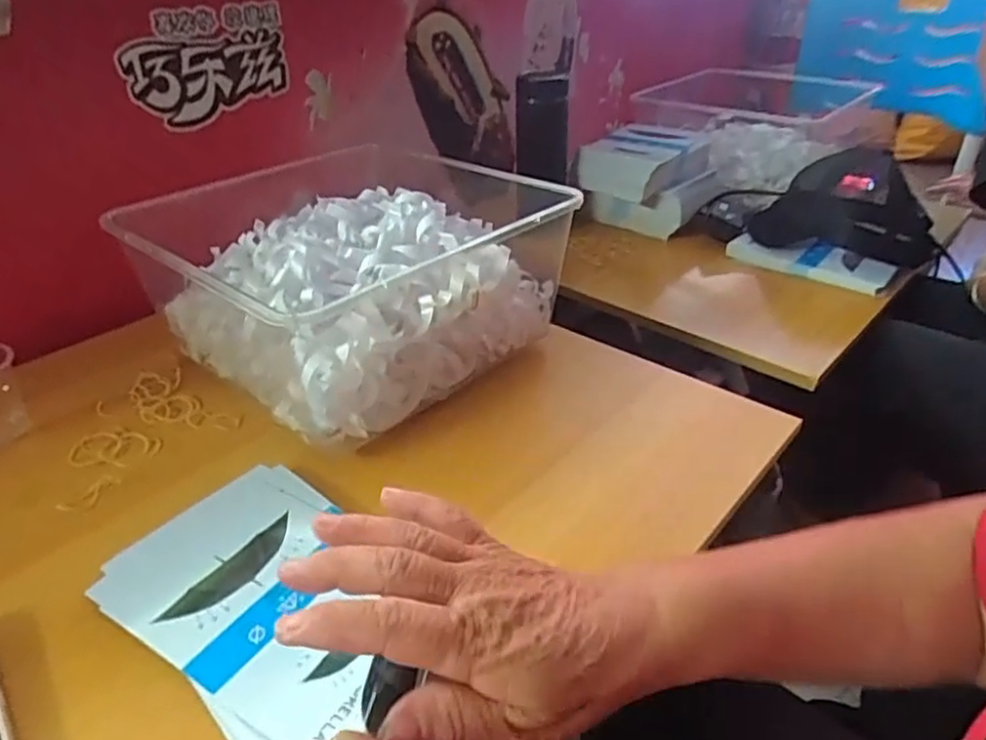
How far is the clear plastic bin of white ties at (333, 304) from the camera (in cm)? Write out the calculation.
Edge pixels: (153, 307), (583, 198)
Actual size ≈ 40.1 cm
Size in pixels = √((583 − 153)² + (307 − 198)²) = 444 px
Focal length ≈ 670 px
Distance = focal length × actual size ÷ size in pixels = 670 × 40.1 ÷ 444 = 60.5 cm
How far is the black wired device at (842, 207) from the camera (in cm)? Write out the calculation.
Edge pixels: (749, 218), (939, 246)
Actual size ≈ 24.9 cm
Size in pixels = √((939 − 749)² + (246 − 218)²) = 192 px
Distance = focal length × actual size ÷ size in pixels = 670 × 24.9 ÷ 192 = 86.9 cm
